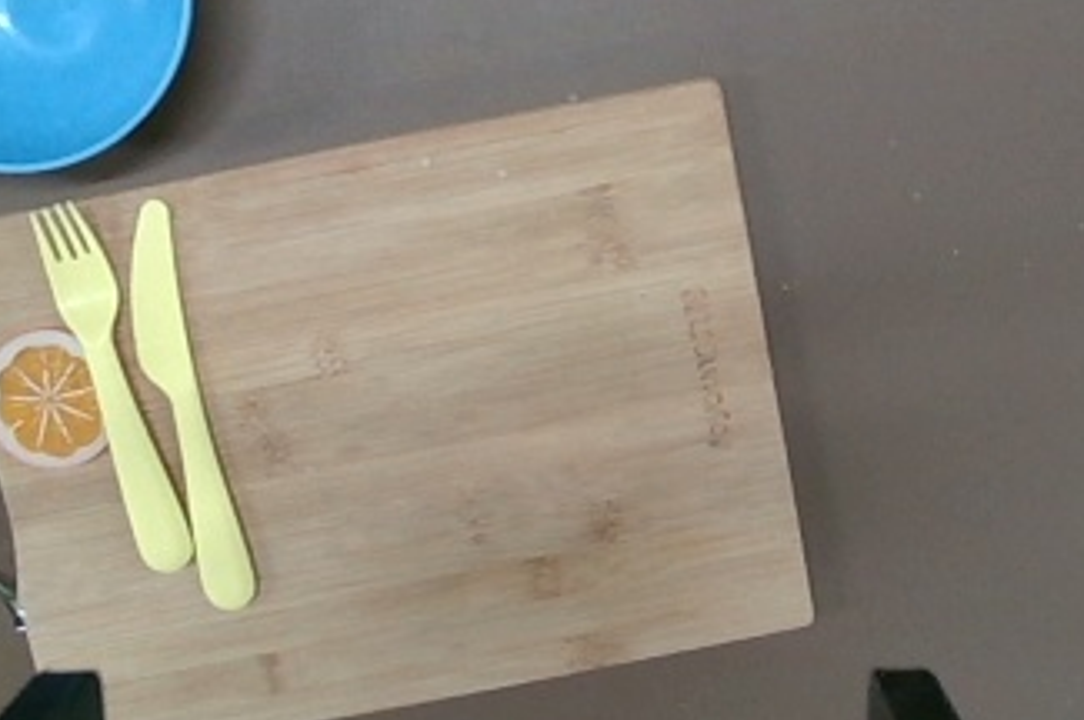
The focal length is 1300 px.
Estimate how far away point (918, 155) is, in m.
0.547
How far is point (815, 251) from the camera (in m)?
0.550
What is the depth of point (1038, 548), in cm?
56.6
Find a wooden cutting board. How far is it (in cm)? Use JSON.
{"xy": [481, 345], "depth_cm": 53.6}
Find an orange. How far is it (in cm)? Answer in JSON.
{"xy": [38, 398], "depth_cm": 52.8}
